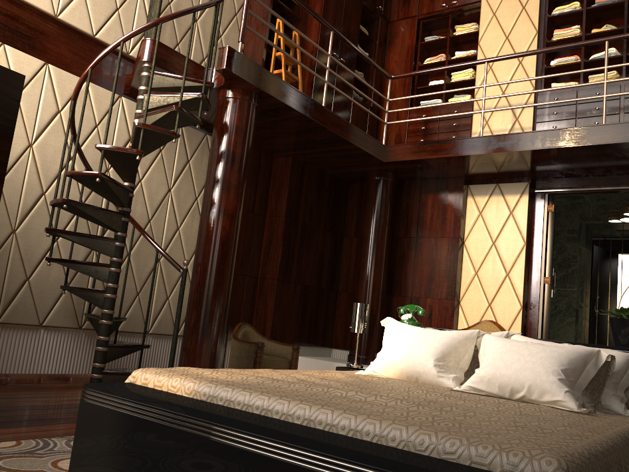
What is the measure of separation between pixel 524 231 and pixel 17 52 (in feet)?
14.4

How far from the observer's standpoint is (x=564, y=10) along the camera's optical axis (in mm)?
5820

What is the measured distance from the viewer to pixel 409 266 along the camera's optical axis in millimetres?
6013

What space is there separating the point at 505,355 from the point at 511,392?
157 millimetres

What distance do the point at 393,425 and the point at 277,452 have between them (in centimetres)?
31

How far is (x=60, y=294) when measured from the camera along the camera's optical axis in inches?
161

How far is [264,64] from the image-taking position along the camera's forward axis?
5439 millimetres

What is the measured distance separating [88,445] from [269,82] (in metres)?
3.09

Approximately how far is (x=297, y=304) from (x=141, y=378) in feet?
12.7

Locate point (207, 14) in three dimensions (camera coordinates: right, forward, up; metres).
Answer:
(-0.95, 5.19, 1.96)

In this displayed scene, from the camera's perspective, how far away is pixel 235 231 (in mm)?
4143

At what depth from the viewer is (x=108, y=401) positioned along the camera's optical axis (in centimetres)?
172

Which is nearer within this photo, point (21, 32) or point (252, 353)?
point (21, 32)

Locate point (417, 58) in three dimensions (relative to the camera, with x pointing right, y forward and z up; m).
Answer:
(1.17, 6.67, 2.01)

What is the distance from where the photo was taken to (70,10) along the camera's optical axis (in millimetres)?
4130

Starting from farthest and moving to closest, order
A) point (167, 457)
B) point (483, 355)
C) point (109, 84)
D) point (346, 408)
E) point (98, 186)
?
point (109, 84), point (98, 186), point (483, 355), point (346, 408), point (167, 457)

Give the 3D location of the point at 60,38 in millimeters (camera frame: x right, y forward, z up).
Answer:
(-1815, 4171, 1410)

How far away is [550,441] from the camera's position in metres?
1.47

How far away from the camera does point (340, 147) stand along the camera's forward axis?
5345mm

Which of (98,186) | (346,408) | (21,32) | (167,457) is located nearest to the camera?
(167,457)

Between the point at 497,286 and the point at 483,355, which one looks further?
the point at 497,286

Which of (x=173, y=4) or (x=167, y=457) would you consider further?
(x=173, y=4)

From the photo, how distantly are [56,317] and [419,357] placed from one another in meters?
2.65
